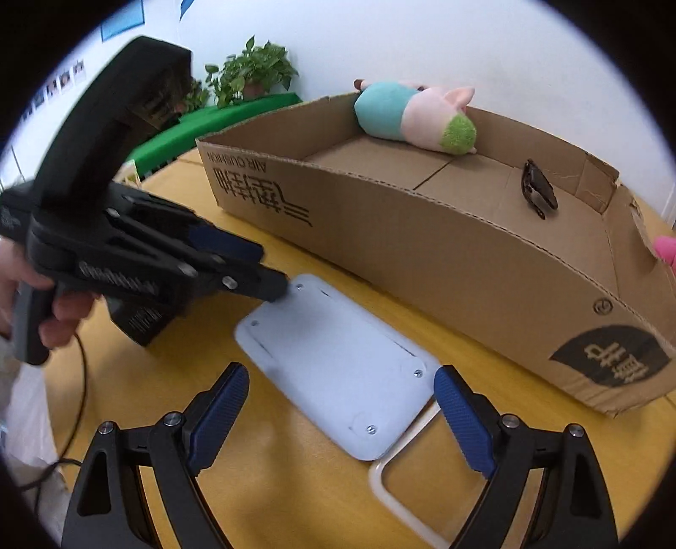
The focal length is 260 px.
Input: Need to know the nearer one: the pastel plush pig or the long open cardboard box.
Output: the long open cardboard box
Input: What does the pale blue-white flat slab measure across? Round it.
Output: 6 centimetres
